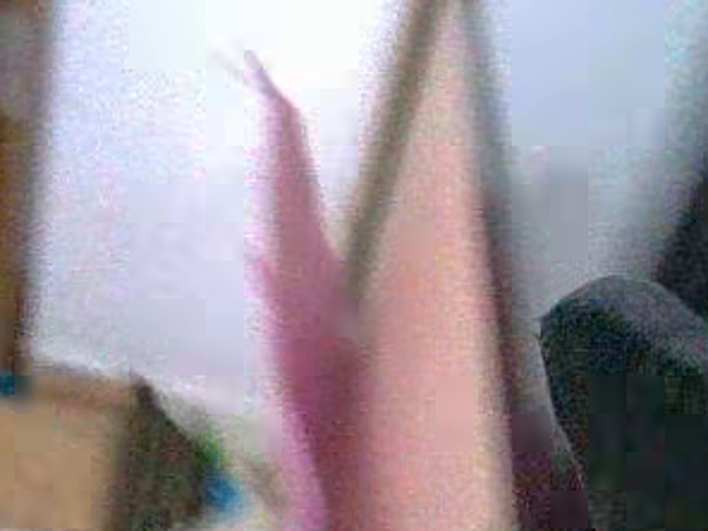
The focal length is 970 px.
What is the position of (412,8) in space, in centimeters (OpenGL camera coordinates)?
(5.3, 24.1, -92.6)

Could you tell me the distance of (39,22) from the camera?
93.8cm

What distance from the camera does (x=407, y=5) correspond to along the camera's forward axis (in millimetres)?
929

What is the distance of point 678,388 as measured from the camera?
0.271ft

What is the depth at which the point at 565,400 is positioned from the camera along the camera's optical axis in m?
0.106

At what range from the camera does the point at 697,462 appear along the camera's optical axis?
0.080 m

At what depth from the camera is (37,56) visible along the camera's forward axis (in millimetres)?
949

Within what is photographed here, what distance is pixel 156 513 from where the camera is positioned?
104.6 cm

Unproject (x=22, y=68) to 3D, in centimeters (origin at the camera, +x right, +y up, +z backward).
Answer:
(-33.7, 20.2, -95.1)

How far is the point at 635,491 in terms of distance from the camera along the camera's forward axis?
0.090 metres

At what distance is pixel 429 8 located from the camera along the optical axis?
0.894 m
